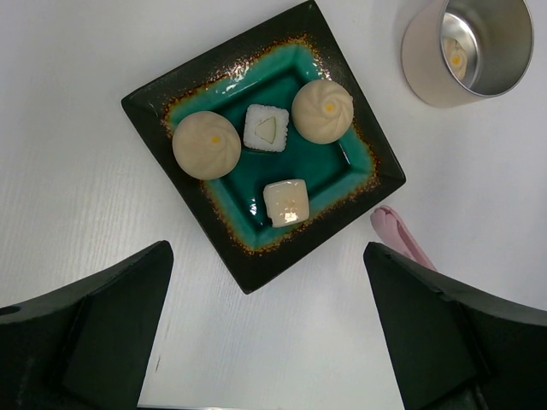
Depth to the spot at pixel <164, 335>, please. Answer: About 32.0 centimetres.
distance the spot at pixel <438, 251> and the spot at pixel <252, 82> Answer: About 29.2 centimetres.
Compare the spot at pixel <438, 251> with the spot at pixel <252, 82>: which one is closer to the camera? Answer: The spot at pixel <252, 82>.
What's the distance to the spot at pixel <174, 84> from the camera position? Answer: About 28.6 centimetres.
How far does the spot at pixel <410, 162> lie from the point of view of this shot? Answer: About 38.0 centimetres.
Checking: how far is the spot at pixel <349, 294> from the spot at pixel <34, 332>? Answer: About 34.3 centimetres.
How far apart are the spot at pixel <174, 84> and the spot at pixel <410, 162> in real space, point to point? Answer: About 26.5 centimetres.
